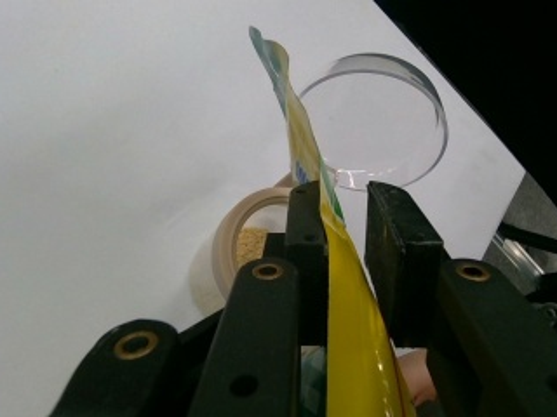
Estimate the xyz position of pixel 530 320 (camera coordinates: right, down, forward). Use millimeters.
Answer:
(41, 18, 58)

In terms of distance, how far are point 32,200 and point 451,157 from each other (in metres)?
0.40

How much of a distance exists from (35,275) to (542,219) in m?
1.66

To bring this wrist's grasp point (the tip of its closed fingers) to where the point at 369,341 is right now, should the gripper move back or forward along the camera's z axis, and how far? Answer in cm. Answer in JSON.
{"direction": "back", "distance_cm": 3.2}

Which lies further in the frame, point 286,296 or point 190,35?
point 190,35

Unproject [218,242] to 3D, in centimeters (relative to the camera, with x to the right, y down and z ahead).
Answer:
(-3.1, 1.8, 20.3)

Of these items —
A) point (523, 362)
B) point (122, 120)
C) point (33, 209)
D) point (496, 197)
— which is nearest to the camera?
point (523, 362)

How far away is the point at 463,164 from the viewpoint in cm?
42.1

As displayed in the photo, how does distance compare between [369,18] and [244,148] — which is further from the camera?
[369,18]

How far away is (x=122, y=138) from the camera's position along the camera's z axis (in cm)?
29.2

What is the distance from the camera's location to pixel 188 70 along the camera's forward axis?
13.02 inches

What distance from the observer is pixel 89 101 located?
29.2 centimetres

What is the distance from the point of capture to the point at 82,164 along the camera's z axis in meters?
0.28

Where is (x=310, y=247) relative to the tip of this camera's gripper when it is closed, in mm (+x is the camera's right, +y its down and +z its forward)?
(-12, 6, -29)

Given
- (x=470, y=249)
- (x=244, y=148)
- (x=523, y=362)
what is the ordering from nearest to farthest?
(x=523, y=362), (x=244, y=148), (x=470, y=249)

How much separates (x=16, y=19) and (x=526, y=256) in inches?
61.25

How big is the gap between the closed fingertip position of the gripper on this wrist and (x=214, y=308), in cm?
19.3

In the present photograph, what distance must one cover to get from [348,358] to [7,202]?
10.23 inches

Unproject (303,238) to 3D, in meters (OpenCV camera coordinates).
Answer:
(0.006, 0.007, 0.084)

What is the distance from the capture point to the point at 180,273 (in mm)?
277

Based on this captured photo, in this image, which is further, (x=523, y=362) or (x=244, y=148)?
(x=244, y=148)

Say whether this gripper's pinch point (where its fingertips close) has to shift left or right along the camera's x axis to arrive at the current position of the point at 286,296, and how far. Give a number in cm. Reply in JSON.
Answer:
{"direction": "left", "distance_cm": 1.7}

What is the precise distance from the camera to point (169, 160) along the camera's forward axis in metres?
0.30

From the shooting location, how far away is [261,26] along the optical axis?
375 mm

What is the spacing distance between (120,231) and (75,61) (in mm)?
138

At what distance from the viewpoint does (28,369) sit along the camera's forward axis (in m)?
0.23

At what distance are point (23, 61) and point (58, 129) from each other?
0.06 meters
